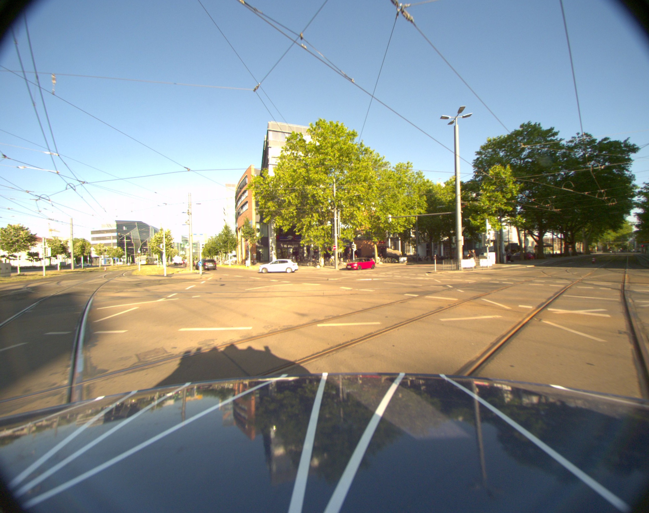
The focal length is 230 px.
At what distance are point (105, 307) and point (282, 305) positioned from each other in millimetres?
6588

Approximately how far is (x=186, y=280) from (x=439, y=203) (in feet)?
151

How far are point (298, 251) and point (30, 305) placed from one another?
54.1 meters

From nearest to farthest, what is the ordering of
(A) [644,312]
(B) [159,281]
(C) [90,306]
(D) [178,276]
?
(A) [644,312] < (C) [90,306] < (B) [159,281] < (D) [178,276]

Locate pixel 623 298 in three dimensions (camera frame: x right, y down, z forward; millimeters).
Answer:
(10557, 1401, 8071)

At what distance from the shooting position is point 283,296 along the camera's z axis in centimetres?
975

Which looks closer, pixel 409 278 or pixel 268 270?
pixel 409 278

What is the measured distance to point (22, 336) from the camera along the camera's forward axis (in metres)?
5.33

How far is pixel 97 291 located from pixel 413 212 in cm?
3964

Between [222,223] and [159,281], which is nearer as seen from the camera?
[159,281]

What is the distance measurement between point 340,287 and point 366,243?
6305 centimetres

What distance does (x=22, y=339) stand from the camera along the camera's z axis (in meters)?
5.06

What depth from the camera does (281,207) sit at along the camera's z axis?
3157 centimetres

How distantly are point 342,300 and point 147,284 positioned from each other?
14.7 meters

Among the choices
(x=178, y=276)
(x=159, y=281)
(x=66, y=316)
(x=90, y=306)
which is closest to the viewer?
(x=66, y=316)

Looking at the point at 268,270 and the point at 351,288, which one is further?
the point at 268,270

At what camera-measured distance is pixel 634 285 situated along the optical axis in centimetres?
1083

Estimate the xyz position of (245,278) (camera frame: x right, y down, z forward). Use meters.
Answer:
(-6.39, 1.54, 18.21)

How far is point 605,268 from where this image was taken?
22091 millimetres

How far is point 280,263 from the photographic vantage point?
23.5 meters

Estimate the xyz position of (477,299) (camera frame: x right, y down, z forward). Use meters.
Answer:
(5.62, 1.49, 8.43)

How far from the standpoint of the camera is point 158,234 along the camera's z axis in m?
34.6

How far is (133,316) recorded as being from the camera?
22.5ft
